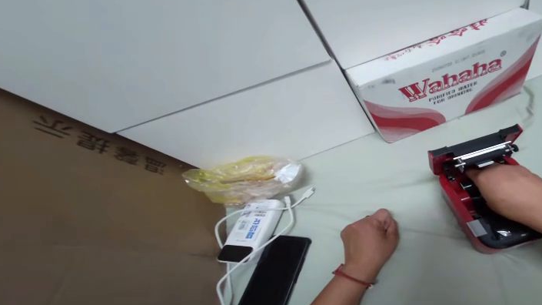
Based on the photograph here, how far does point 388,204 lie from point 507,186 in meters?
0.23

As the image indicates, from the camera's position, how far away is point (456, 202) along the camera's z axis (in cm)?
25.1

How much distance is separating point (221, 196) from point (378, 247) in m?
0.32

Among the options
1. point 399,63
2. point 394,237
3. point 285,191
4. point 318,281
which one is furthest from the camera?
point 285,191

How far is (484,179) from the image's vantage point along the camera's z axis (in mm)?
207

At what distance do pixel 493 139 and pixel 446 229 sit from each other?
8.09 inches

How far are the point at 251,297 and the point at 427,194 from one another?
1.281 ft

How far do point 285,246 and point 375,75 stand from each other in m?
0.41

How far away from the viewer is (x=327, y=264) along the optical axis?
40.1 centimetres

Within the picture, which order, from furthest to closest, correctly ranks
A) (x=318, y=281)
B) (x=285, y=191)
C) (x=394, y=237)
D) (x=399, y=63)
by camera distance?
(x=285, y=191) → (x=318, y=281) → (x=399, y=63) → (x=394, y=237)

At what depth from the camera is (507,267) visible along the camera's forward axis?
21.9 cm

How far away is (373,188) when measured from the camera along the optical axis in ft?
1.43

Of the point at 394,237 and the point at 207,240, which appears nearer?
the point at 394,237

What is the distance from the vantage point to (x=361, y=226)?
1.096ft

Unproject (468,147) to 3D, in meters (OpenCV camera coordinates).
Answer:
(0.214, -0.014, 0.228)

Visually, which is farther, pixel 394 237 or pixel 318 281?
pixel 318 281

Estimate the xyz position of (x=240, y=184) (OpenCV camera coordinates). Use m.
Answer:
(-0.047, 0.074, 0.495)

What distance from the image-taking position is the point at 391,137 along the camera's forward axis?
47.0 cm

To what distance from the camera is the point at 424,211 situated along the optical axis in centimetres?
34.1

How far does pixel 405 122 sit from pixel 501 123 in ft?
0.66

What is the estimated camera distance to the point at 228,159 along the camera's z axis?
57.2 cm

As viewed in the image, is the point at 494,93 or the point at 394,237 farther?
the point at 494,93

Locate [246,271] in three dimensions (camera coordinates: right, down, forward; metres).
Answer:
(-0.043, 0.268, 0.473)
